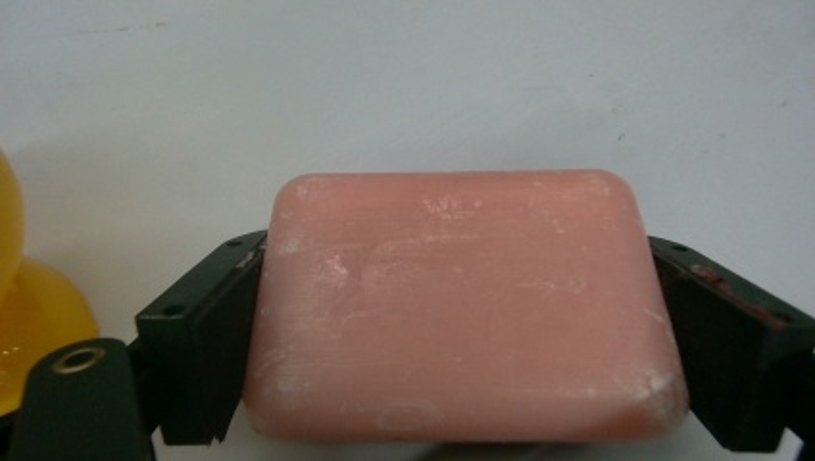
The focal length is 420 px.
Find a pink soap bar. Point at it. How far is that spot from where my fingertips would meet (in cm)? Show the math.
Where the fingertips would meet: pixel (443, 258), depth ≈ 11.4 cm
Pink soap bar: pixel (462, 321), depth ≈ 7.0 cm
Ahead = object depth − fingertip depth = 7.0 − 11.4 = -4.4 cm
Right of the fingertips ≈ 0.0 cm
Down from the fingertips ≈ 0.8 cm
Total distance = √(ahead² + right² + down²) = √((-4.4)² + 0.0² + 0.8²) = 4.5 cm
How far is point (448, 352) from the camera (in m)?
0.068
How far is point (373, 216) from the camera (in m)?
0.079
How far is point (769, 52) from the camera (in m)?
0.141
